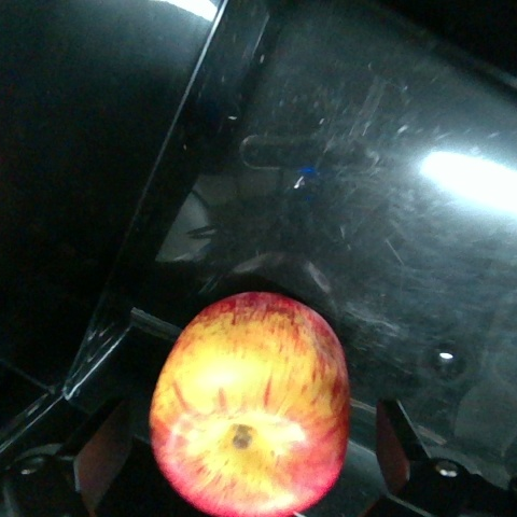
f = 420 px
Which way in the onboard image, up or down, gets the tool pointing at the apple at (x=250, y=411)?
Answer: Up.
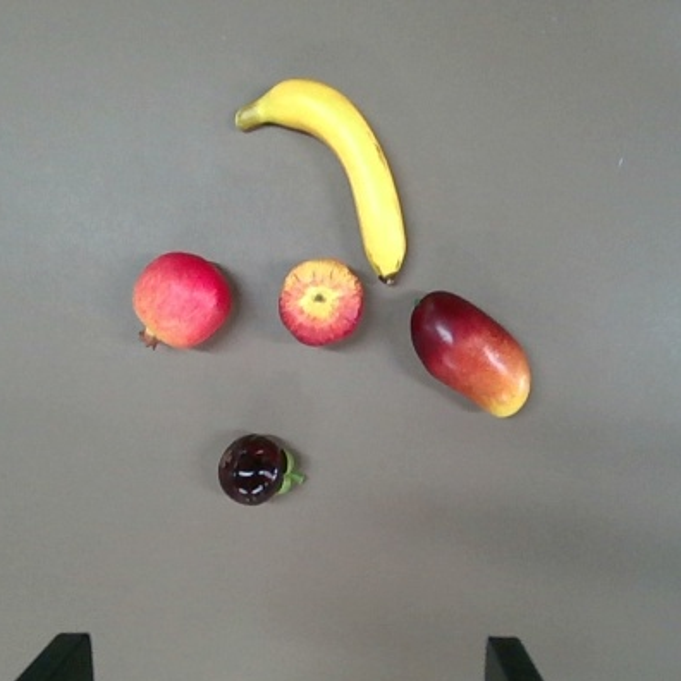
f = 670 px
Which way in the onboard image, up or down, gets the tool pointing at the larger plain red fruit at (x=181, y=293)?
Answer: Up.
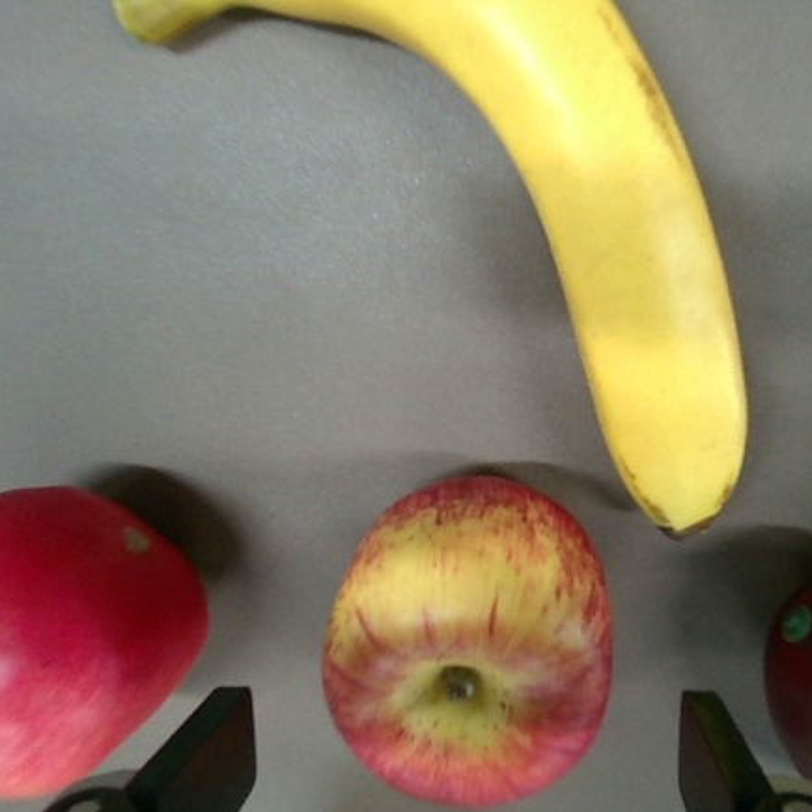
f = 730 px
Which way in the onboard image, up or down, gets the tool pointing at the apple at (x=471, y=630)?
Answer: Up.
